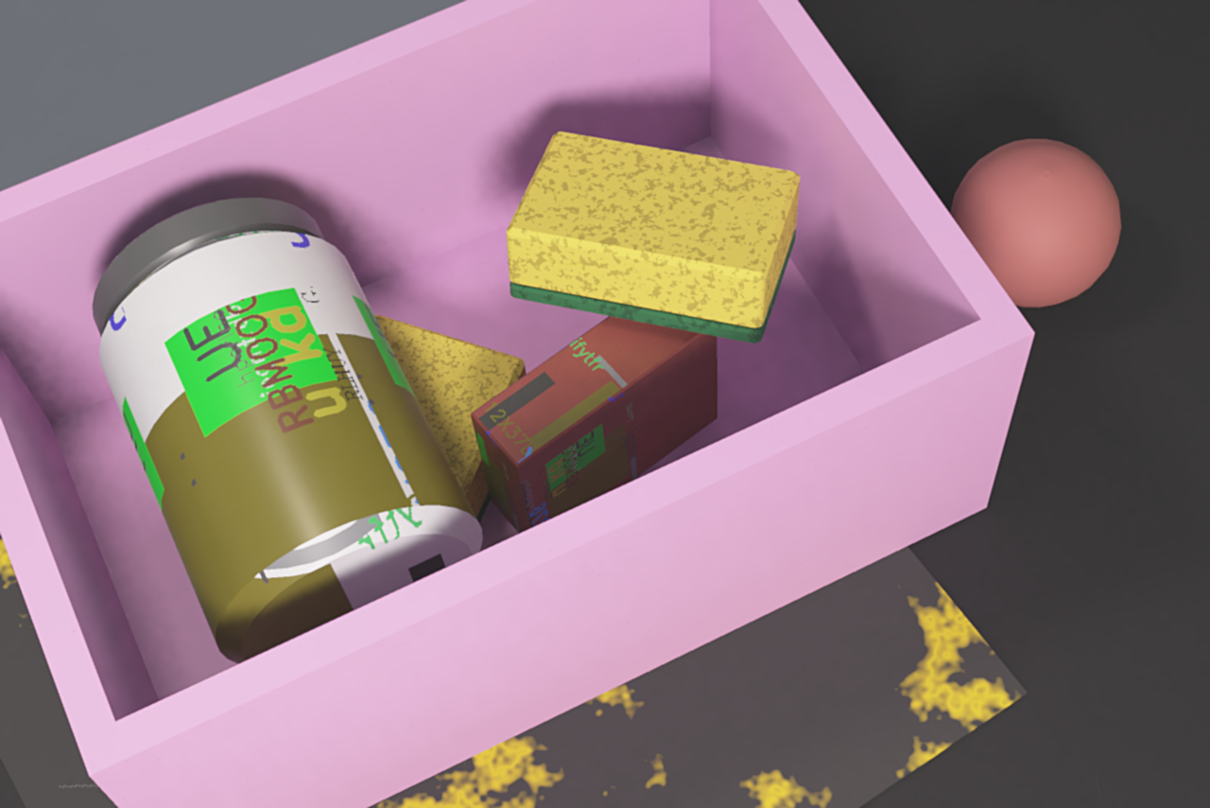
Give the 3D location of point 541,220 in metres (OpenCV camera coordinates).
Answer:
(-0.021, -0.060, 0.620)

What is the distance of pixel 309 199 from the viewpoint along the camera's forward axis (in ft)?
2.207

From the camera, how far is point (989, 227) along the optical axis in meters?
0.674

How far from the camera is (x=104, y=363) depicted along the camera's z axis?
24.20 inches

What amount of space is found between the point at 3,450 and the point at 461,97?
202 mm

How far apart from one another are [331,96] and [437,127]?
0.050 m

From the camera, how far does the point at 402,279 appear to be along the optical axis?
73.1cm

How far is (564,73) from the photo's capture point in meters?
0.681

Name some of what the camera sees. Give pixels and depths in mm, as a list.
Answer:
- box (595,417): 626 mm
- ball (1040,219): 666 mm

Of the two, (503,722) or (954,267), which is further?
(503,722)

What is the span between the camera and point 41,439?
0.655 m

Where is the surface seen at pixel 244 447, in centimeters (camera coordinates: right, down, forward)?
(-10.7, 1.3, 56.6)

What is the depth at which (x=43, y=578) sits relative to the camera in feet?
1.799

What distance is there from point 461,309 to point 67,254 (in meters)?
0.152

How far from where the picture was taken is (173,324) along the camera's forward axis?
0.588m

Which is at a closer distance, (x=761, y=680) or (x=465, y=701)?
(x=465, y=701)

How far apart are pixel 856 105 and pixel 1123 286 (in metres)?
0.162

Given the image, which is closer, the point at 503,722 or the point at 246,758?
the point at 246,758
